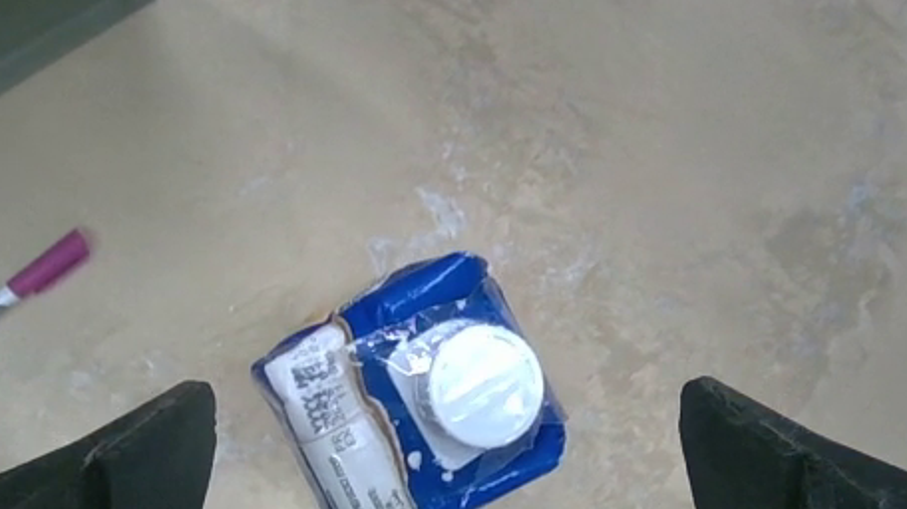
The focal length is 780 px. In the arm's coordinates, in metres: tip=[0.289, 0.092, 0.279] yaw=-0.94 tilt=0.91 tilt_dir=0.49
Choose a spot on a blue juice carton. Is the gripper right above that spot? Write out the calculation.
Blue juice carton: at (420, 412)
Going straight down, the gripper lands at: (424, 378)
Gap right in the picture ≈ -0.001 m
Gap up in the picture ≈ -0.008 m
Picture right, in the arm's axes = (cos(yaw), sin(yaw)) = (cos(-0.94), sin(-0.94)) = (0.590, -0.808)
Picture up, in the arm's axes = (-sin(yaw), cos(yaw)) = (0.808, 0.590)
Move = gap right × picture right + gap up × picture up = -0.001 × (0.590, -0.808) + (-0.008) × (0.808, 0.590) = (-0.007, -0.004) m
New position = tip + move = (0.289, 0.092) + (-0.007, -0.004) = (0.282, 0.088) m
Length of the move = √((-0.007)² + (-0.004)²) = 0.008 m
Lined up (within 0.02 m)? 0.008 < 0.02, so yes
